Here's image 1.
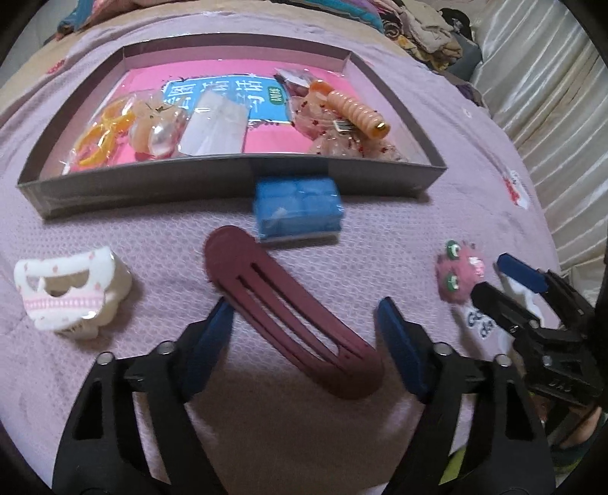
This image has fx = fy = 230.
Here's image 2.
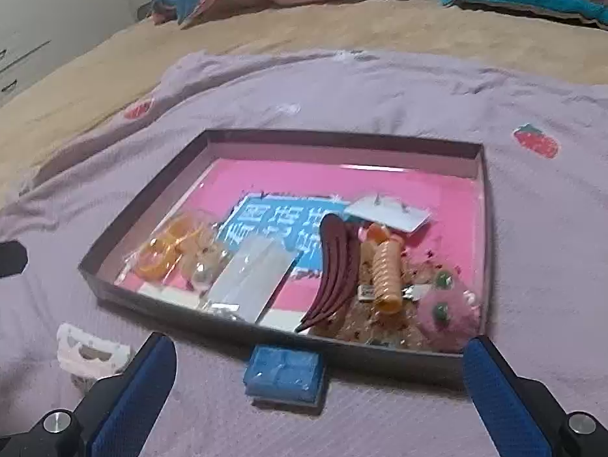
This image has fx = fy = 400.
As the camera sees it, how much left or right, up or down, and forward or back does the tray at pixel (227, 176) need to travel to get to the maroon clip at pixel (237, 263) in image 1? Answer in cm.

right by 0.9 cm, then down by 4.2 cm, then back by 0.8 cm

